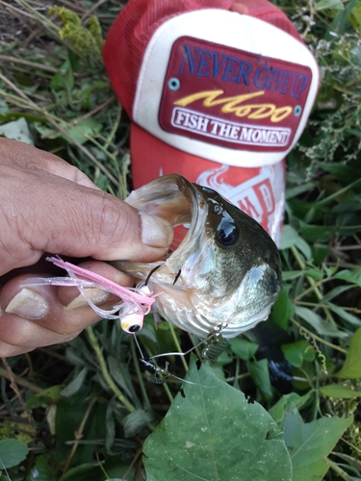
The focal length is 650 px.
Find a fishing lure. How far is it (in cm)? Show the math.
Location: (90, 279)
Endpoints: (28, 279), (148, 312)
Size in pixels = sqrt((148 - 28)**2 + (312 - 279)**2) = 124 px
Real size ~ 6.3 cm
Distance = focal length * real size / size in pixels = 650 * 6.3 / 124 = 33.0 cm
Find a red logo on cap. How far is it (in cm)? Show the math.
Location: (232, 96)
Endpoints: (165, 83), (301, 110)
Size in pixels = sqrt((301 - 165)**2 + (110 - 83)**2) = 139 px
Real size ~ 9.6 cm
Distance = focal length * real size / size in pixels = 650 * 9.6 / 139 = 44.9 cm
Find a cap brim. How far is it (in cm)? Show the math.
Location: (173, 162)
Endpoints: (131, 152), (255, 175)
Size in pixels = sqrt((255 - 131)**2 + (175 - 152)**2) = 126 px
Real size ~ 9.1 cm
Distance = focal length * real size / size in pixels = 650 * 9.1 / 126 = 46.9 cm
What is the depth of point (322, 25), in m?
0.567
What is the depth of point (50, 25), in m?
0.537
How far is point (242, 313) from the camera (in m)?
0.347
